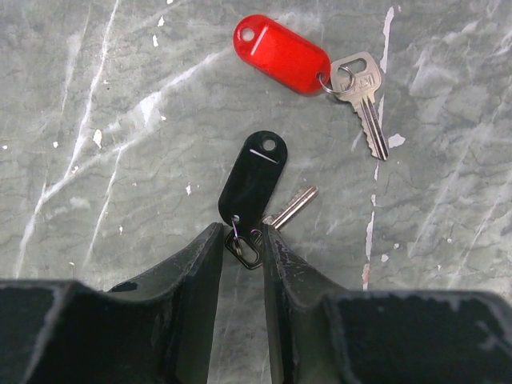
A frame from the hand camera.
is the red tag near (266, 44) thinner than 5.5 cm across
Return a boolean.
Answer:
true
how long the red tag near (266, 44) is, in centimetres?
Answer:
It's about 4.8 cm long.
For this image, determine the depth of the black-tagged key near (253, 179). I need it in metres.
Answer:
I'd say 0.151 m.
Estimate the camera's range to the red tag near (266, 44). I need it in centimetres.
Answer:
Roughly 14.4 cm from the viewpoint.
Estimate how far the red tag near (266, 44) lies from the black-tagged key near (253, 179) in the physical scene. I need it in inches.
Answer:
Around 2.5 in, point to point.
